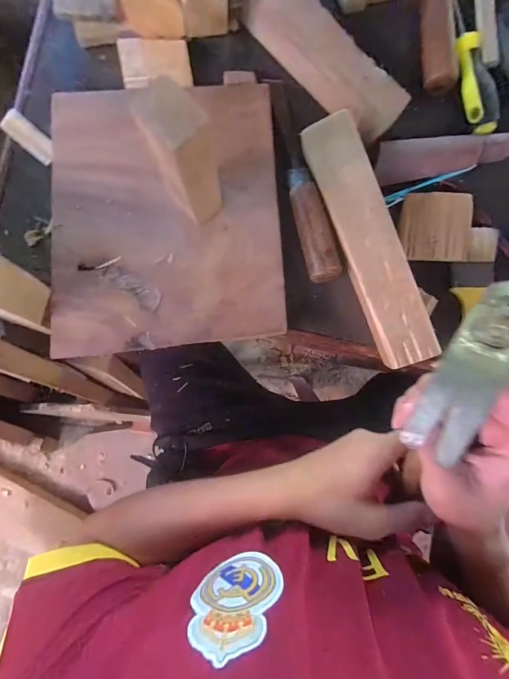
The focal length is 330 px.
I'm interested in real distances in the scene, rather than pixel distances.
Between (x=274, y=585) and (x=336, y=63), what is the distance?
0.44 meters

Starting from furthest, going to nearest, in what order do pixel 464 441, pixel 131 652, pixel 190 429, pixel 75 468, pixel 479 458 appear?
pixel 75 468 > pixel 190 429 > pixel 479 458 > pixel 131 652 > pixel 464 441

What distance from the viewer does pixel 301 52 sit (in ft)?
1.09

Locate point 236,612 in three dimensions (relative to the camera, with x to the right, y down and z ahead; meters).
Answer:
(-0.011, 0.158, 0.192)

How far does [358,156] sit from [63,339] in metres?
0.33

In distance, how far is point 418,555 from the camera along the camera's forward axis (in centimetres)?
24.9

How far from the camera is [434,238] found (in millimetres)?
347

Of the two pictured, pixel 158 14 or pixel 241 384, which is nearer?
pixel 158 14

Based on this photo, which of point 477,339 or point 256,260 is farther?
point 256,260

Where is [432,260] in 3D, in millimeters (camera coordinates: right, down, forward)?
(187, -83, 348)

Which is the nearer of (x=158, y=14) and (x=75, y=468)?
(x=158, y=14)

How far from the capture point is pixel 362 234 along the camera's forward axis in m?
0.31

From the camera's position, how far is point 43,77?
0.35 m

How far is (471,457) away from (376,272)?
17.3 centimetres

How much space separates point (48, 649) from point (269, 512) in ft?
0.54

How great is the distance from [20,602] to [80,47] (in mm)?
515

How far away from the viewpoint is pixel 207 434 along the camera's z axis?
50.9 centimetres

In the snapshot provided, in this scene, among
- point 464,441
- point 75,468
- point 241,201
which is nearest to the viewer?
point 464,441

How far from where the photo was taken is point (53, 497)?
3.265 feet

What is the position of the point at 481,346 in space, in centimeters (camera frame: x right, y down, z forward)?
(11.4, 0.3, 16.6)

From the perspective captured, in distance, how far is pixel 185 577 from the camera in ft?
0.78

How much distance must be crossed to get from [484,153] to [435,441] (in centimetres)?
33.0

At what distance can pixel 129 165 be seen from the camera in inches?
12.89
